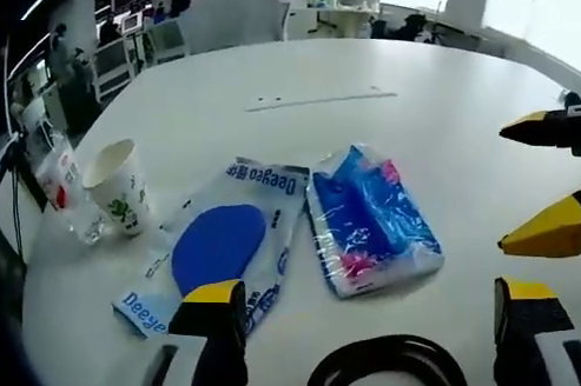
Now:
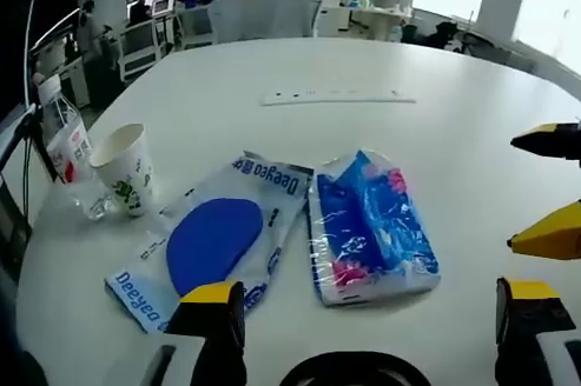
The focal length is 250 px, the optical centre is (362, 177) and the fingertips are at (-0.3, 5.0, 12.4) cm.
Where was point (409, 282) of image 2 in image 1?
[418, 264]
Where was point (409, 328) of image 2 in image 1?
[423, 310]
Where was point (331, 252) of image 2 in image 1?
[337, 246]
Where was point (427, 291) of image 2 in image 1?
[434, 272]
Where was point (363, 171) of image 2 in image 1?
[358, 164]
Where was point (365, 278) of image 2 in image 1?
[375, 266]
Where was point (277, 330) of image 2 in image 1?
[296, 328]
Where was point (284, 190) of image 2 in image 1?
[283, 191]
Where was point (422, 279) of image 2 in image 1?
[430, 260]
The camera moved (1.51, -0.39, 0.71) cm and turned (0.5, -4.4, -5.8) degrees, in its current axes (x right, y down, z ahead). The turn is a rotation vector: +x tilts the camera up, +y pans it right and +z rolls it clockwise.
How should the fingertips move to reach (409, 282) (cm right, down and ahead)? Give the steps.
Match in image 1: (418, 264)
Lens distortion: small
With the camera's turn undone = (418, 264) rotated by (-0.5, 4.4, 5.8) degrees = (429, 274)
Parallax in x = 429 − 409 = 20 px
Pixels from centre = 429 − 362 = 67 px
Depth = (focal length × move right − pixels from centre × move ahead) / parallax = (250 × 1.51 − 67 × 0.71) / 20 = (377.5 − 47.57) / 20 = 329.93 / 20 = 16.5 cm
Right of the camera ≈ 3.4 cm
Down from the camera ≈ 7.5 cm
Offset = (right, down, depth) − fingertips = (3.4, 7.5, 16.5) − (-0.3, 5.0, 12.4) = (3.7, 2.5, 4.1) cm
Between the fingers? no
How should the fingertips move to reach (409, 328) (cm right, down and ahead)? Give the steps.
Match in image 1: (423, 310)
Lens distortion: significant, but it mostly cancels in the depth
With the camera's turn undone = (423, 310) rotated by (-0.5, 4.4, 5.8) degrees = (430, 322)
Parallax in x = 430 − 409 = 21 px
Pixels from centre = 430 − 362 = 68 px
Depth = (focal length × move right − pixels from centre × move ahead) / parallax = (250 × 1.51 − 68 × 0.71) / 21 = (377.5 − 48.28) / 21 = 329.22 / 21 = 15.7 cm
Right of the camera ≈ 3.5 cm
Down from the camera ≈ 11.1 cm
Offset = (right, down, depth) − fingertips = (3.5, 11.1, 15.7) − (-0.3, 5.0, 12.4) = (3.8, 6.1, 3.3) cm
Between the fingers? no
